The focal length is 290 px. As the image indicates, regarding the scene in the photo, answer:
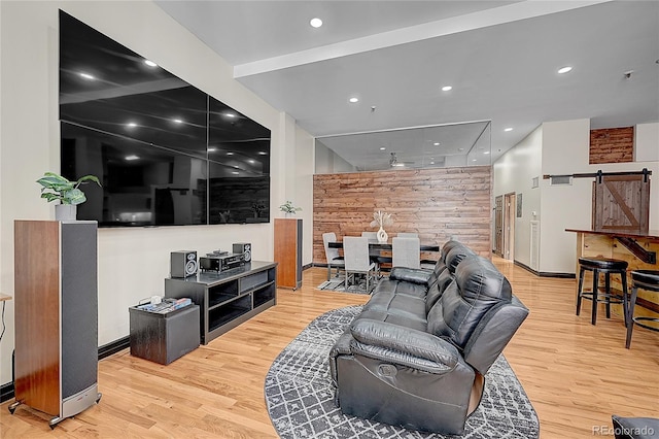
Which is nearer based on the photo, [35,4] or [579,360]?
[35,4]

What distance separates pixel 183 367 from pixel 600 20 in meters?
5.15

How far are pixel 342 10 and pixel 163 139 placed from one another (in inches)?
91.0

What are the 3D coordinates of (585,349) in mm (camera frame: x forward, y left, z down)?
(2742, -2451, 1248)

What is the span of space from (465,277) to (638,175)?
6746 millimetres

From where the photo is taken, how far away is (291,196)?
584cm

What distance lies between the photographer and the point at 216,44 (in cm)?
368

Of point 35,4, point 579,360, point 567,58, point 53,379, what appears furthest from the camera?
point 567,58

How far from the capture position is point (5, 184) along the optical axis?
190 centimetres

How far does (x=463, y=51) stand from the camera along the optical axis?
11.3ft

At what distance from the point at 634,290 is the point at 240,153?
15.4ft

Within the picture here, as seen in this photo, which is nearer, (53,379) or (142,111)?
(53,379)

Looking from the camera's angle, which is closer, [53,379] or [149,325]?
[53,379]

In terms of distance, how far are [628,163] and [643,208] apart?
3.08ft

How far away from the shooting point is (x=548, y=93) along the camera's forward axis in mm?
4590

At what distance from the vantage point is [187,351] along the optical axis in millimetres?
2596

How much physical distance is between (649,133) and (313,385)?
8306mm

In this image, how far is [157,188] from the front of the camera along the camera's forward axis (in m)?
2.85

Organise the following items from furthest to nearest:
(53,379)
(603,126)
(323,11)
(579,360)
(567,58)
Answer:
(603,126) > (567,58) > (323,11) > (579,360) > (53,379)

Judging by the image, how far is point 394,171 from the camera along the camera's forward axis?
648cm

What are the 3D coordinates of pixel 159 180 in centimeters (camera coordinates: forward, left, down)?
(286, 170, -39)

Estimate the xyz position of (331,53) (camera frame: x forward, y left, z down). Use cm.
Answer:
(366, -2, -212)

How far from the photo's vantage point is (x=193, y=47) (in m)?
3.46
